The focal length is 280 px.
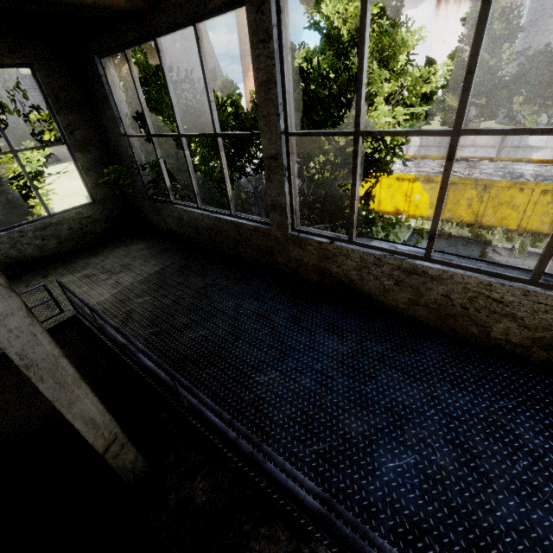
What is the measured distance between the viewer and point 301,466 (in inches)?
93.3

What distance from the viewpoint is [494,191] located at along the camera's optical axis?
44.8 feet

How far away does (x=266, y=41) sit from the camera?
2971mm

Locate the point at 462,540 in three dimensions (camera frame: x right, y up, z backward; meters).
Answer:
(1.28, -1.81, -1.90)

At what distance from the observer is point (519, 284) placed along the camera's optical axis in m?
2.66

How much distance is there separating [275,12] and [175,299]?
3.91 m

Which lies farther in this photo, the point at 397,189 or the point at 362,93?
the point at 397,189

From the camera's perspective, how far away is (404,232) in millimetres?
15398

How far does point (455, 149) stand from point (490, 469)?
2.71 metres

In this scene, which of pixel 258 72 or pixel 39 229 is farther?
pixel 39 229

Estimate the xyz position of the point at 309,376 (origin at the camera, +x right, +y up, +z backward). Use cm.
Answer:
(37, -112, -311)

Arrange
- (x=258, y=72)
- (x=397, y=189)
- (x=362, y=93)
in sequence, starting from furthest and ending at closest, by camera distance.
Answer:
(x=397, y=189) → (x=258, y=72) → (x=362, y=93)

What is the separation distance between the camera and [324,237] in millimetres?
3857

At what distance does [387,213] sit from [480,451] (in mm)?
17101

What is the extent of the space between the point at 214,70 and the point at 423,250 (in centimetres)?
2362

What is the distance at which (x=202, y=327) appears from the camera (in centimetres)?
396

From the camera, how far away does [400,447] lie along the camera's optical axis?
2.42 m

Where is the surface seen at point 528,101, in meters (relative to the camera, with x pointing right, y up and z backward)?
(16.60, 11.53, -18.22)

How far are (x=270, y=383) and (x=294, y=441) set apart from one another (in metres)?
0.66

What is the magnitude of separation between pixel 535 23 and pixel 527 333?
2126 inches

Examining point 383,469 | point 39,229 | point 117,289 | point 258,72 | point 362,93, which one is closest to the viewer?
point 383,469

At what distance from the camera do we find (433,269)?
3062 mm

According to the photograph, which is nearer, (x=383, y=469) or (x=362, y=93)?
(x=383, y=469)
